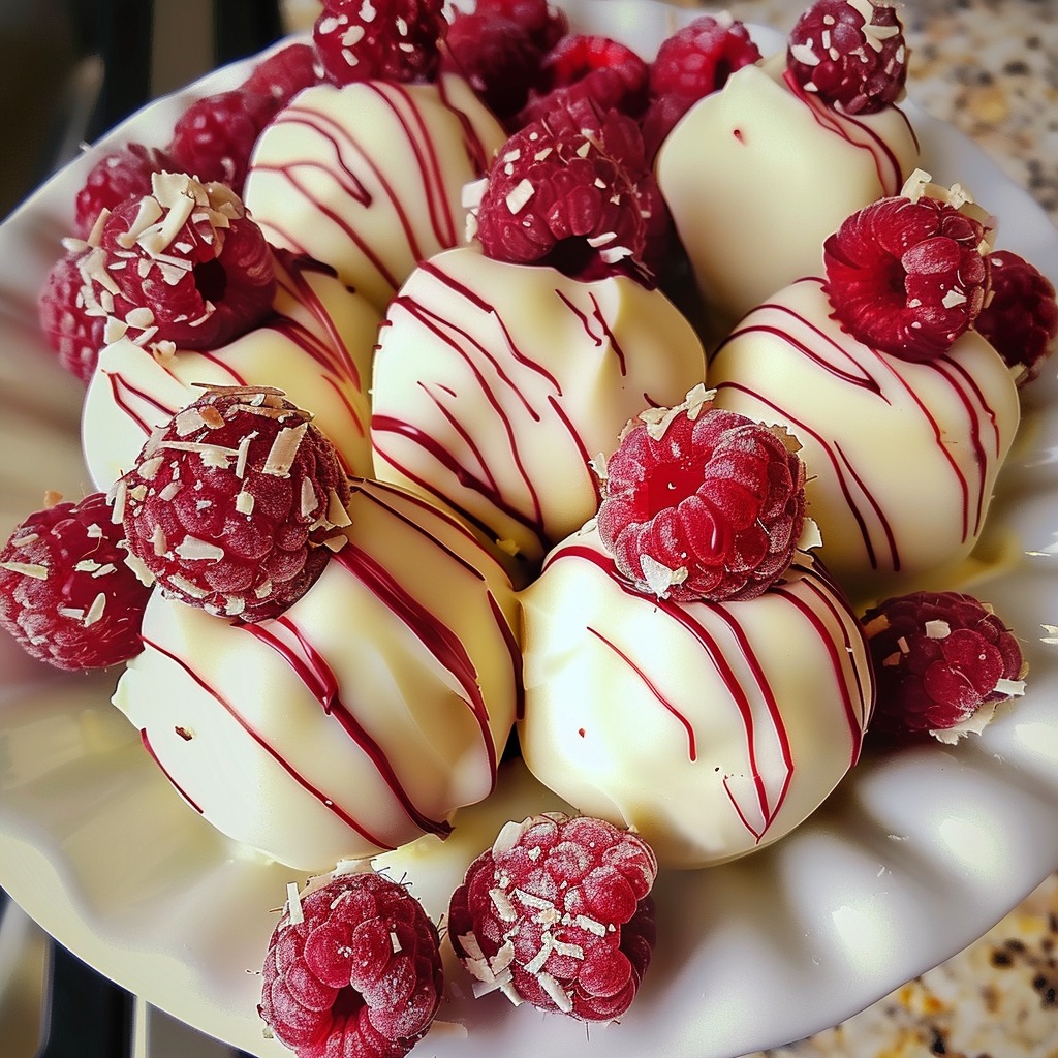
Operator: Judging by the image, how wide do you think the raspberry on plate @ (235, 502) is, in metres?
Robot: 0.021 meters
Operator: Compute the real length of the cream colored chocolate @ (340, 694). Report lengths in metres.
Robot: 0.038 meters
